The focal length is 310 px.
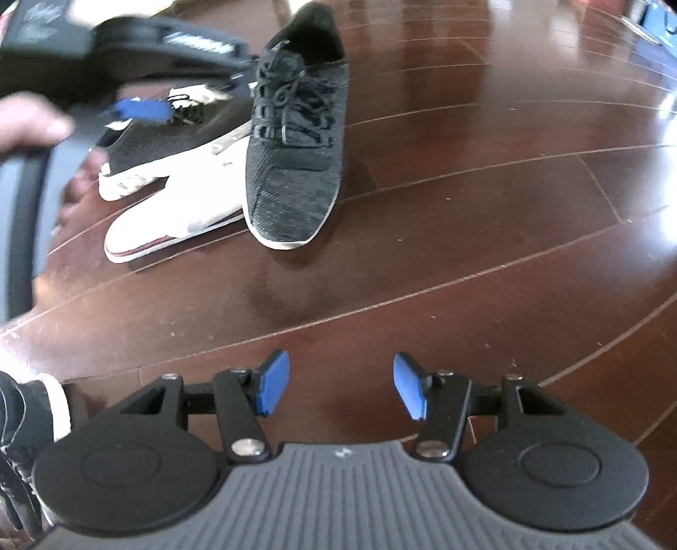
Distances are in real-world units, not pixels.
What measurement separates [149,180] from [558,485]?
482 millimetres

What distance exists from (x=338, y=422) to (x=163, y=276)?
239mm

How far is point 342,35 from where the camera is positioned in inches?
19.12

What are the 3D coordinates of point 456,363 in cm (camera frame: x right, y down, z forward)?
(9.4, 6.5, 24.1)

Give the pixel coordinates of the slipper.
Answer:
[177, 211]

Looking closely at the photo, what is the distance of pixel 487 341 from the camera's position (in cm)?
24.4

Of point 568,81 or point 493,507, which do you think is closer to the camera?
point 493,507

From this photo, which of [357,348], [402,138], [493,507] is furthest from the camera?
[402,138]

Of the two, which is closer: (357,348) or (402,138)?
(357,348)

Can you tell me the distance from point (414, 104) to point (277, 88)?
0.681 ft

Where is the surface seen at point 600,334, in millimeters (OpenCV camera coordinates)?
(251, 49, 226)

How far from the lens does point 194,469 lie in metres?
0.048

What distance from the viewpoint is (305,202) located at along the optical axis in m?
0.282

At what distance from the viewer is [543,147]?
0.317 meters

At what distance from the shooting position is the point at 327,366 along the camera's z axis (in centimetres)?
25.3

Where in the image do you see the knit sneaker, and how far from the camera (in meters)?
(295,148), 0.270 meters

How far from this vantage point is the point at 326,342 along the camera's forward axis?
0.261m

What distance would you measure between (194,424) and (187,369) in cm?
6.0

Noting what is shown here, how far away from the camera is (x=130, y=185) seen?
35.9 cm
